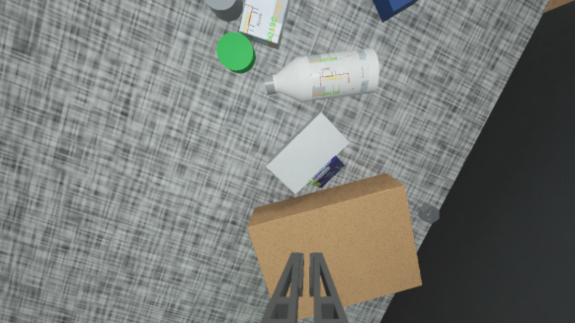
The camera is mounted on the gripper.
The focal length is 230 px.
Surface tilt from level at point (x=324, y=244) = 0 deg
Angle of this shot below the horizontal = 79 deg
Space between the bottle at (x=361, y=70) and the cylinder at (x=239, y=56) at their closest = 0.028 m
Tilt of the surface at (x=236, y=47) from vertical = 90 deg
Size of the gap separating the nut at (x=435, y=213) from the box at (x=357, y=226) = 0.048 m
